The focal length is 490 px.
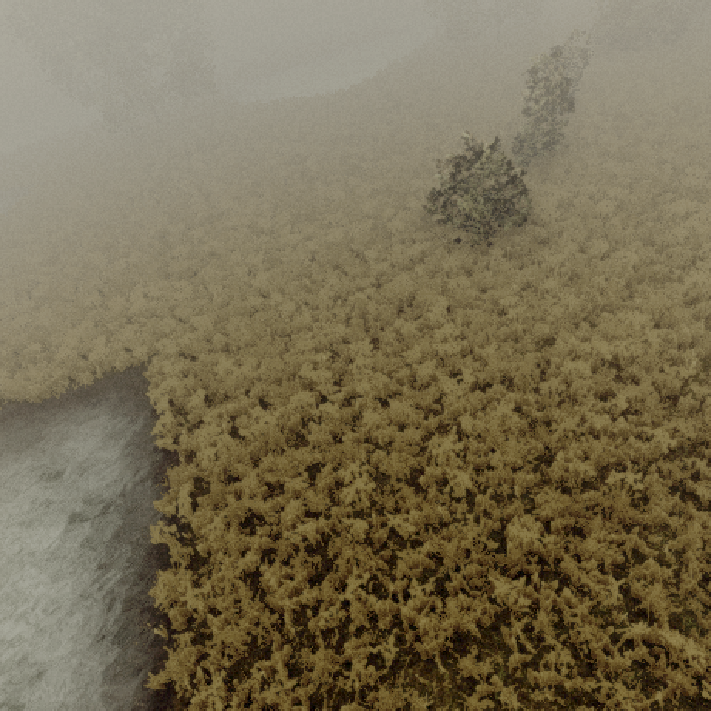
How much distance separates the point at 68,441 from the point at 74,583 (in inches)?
173

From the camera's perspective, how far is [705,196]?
47.6 feet

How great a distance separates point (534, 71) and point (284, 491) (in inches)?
651

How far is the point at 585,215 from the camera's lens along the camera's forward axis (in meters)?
15.2

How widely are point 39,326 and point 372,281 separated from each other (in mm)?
12007

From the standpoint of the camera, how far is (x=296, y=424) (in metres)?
10.8

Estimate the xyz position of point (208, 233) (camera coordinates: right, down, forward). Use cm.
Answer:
(-603, -501, 2040)

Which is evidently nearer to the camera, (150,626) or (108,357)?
(150,626)

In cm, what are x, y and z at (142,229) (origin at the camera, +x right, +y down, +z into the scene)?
(-1003, -595, 2335)

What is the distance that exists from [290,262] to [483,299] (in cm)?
655

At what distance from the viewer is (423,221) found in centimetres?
1838

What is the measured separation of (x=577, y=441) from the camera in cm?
875

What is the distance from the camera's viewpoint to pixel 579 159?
19.5 m

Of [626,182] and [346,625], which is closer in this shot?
[346,625]

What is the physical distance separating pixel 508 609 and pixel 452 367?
17.8 ft

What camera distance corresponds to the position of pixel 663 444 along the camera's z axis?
821cm

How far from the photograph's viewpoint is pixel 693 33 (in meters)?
31.1

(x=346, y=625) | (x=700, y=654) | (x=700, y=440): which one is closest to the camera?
(x=700, y=654)

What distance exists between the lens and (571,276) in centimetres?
1337

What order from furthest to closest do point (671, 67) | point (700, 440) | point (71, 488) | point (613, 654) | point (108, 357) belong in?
point (671, 67) > point (108, 357) > point (71, 488) > point (700, 440) > point (613, 654)

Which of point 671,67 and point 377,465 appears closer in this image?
point 377,465
